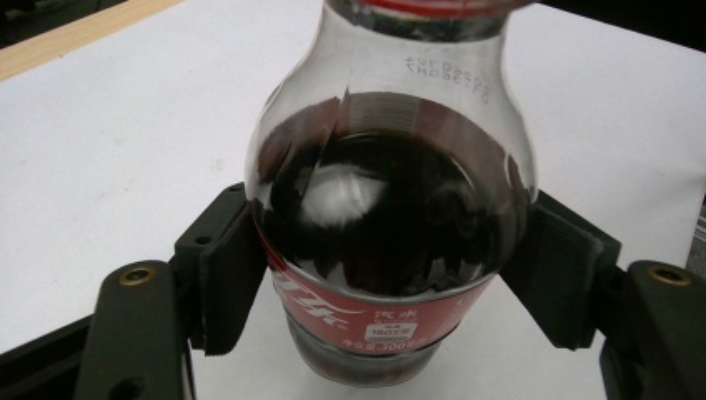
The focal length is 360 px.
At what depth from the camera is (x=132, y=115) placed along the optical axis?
0.28 m

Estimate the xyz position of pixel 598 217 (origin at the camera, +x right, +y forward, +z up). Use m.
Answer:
(0.158, 0.231, -0.011)

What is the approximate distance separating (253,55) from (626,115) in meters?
0.32

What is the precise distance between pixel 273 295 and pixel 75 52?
312mm

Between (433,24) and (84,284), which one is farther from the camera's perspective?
(84,284)

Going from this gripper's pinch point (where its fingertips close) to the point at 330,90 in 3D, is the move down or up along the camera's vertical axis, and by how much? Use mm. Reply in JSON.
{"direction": "up", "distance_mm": 28}

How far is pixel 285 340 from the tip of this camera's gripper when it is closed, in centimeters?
10.7

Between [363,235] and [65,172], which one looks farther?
[65,172]

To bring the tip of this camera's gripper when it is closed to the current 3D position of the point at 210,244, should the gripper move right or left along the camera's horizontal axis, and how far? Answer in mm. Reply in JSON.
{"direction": "left", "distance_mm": 38}

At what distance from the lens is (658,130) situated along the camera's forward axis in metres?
0.28

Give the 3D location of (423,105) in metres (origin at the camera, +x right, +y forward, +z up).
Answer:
(0.012, 0.063, 0.016)

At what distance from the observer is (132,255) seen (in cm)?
21.2

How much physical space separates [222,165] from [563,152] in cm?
24.7

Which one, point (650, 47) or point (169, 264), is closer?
point (169, 264)

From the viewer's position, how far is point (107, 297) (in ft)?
0.20

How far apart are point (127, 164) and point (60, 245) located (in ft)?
0.22

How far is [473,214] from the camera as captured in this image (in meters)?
0.07

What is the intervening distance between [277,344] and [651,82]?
1.200 ft

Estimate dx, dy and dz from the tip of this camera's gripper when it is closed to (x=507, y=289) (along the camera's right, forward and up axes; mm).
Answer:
(78, 91, -43)

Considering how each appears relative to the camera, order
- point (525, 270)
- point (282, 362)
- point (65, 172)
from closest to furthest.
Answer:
point (525, 270) < point (282, 362) < point (65, 172)

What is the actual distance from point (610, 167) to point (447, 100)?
0.26 metres

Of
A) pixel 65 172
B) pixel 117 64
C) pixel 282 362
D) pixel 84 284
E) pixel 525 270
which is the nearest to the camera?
pixel 525 270

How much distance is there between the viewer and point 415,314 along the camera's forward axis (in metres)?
0.07

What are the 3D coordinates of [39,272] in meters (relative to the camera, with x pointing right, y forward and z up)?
(-0.179, 0.204, -0.041)

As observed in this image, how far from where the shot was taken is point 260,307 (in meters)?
0.20

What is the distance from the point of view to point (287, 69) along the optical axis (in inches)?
12.63

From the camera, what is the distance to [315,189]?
0.223ft
